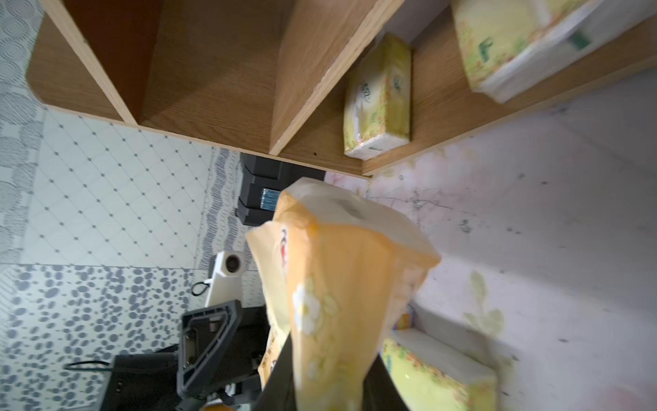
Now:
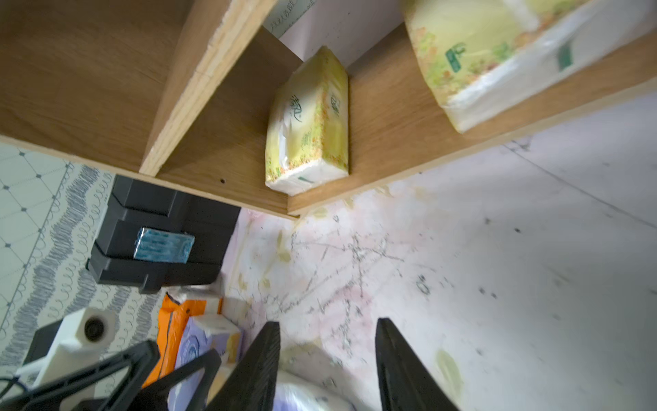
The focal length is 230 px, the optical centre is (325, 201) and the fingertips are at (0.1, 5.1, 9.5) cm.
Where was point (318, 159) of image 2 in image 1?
[382, 133]
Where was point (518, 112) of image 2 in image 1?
[548, 84]
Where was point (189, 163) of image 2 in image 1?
[294, 144]
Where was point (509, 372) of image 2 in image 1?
[522, 284]
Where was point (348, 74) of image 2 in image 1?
[411, 49]
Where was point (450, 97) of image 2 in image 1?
[480, 83]
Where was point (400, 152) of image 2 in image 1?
[453, 120]
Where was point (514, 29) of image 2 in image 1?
[530, 26]
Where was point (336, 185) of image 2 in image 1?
[400, 150]
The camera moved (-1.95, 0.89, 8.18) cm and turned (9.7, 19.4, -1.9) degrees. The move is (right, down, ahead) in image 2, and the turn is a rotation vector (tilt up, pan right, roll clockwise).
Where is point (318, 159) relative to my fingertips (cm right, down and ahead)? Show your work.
Same point in image 1: (382, 133)
Lens distortion: small, but non-square pixels can throw off triangulation
Depth by eye ≈ 20.4 cm
Right of the camera ≈ -0.6 cm
Down from the camera ≈ -3.5 cm
Offset = (right, down, depth) − fingertips = (-0.6, -3.5, 20.4) − (0.1, 5.1, 9.5) = (-0.7, -8.6, 10.9) cm
Between the fingers? no
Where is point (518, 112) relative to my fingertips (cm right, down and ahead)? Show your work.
Same point in image 1: (548, 84)
Lens distortion: small
Without the rotation = (548, 84) rotated by (-9.7, -19.4, 1.9) degrees = (426, 152)
Shift in x = 426 − 518 = -92 px
Pixels from centre = 426 − 325 = 101 px
Depth = (focal length × move right − pixels from centre × move ahead) / shift = (230 × (-1.95) − 101 × 8.18) / (-92) = (-448.5 − 826.18) / (-92) = -1274.68 / (-92) = 13.9 cm
Right of the camera ≈ 11.7 cm
Down from the camera ≈ -5.0 cm
Offset = (right, down, depth) − fingertips = (11.7, -5.0, 13.9) − (0.1, 5.1, 9.5) = (11.6, -10.1, 4.4) cm
Between the fingers? no
